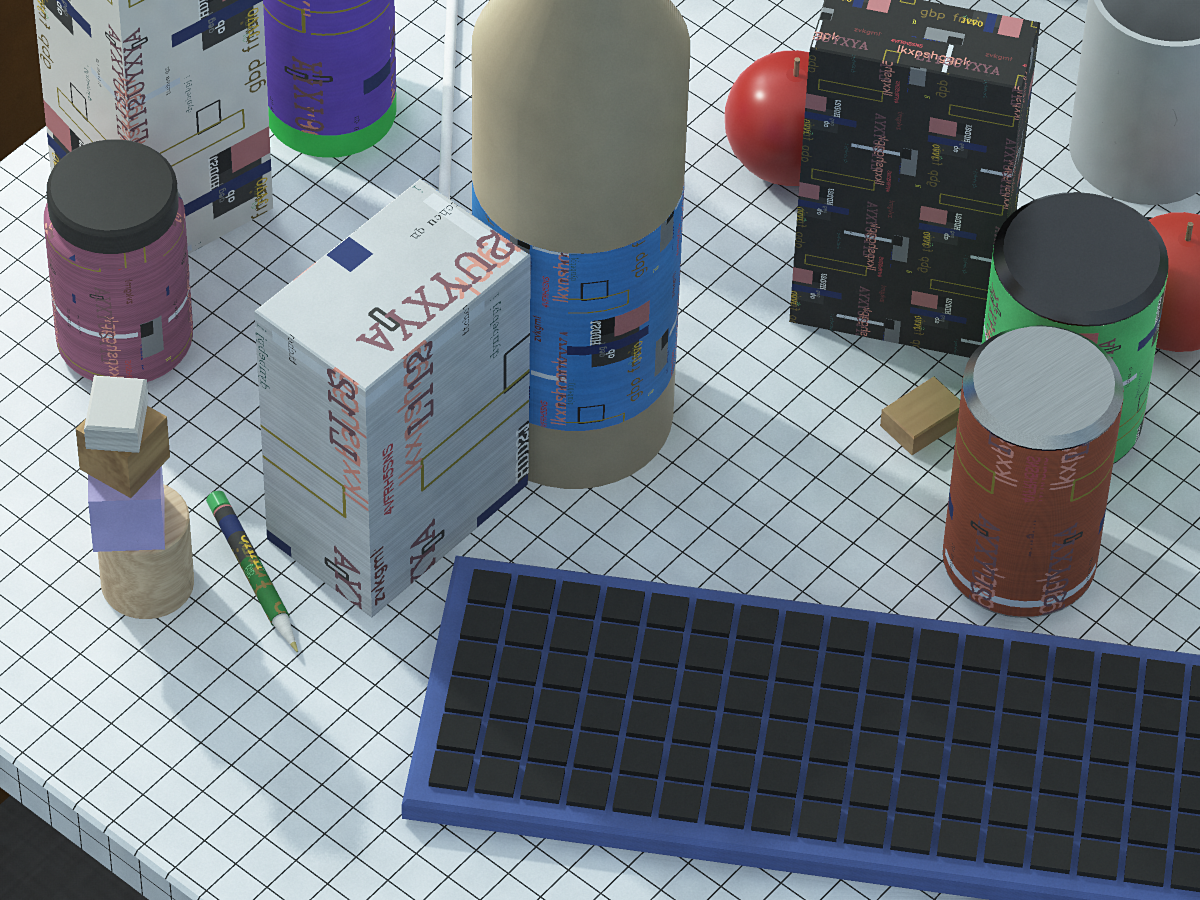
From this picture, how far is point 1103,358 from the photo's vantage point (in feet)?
6.705

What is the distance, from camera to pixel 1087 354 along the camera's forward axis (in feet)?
6.709

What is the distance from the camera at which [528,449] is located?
83.97 inches

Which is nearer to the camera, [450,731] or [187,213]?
[450,731]

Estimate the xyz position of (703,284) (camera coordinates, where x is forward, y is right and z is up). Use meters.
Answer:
(2.225, 0.046, 0.074)

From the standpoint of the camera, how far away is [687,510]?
2.145 m

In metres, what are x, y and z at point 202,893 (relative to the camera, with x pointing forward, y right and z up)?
(2.018, -0.161, -0.180)

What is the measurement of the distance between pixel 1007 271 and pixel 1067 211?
0.043 metres

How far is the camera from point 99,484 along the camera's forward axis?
204.7cm

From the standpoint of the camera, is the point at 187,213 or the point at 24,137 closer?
the point at 187,213

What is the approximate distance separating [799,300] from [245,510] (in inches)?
10.39

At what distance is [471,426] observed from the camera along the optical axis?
207.8 centimetres

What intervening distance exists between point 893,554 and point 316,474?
256mm

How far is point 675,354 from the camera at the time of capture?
2138mm

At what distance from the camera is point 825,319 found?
86.78 inches

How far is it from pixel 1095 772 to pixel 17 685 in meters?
0.449
